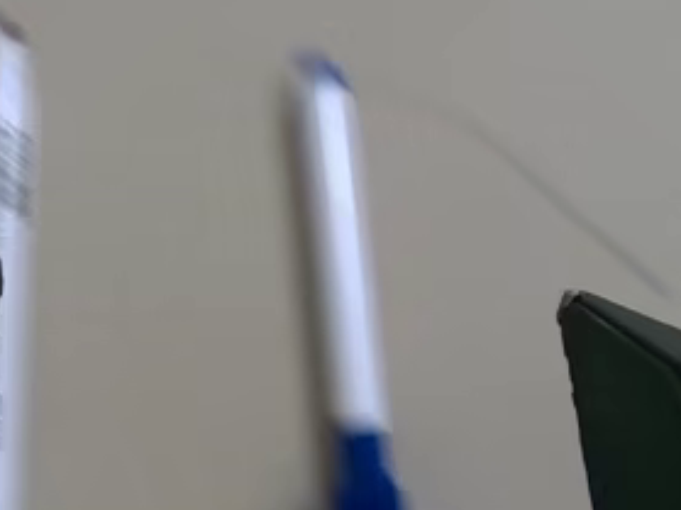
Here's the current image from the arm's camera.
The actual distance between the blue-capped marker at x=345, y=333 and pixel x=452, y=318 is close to 0.8 inches.
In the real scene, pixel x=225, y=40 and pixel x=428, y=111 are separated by 1.8 inches, point to point.
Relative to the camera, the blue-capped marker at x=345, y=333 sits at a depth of 7.4 inches.
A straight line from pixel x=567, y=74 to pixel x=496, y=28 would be 0.7 inches long.
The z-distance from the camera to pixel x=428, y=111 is 7.9 inches.
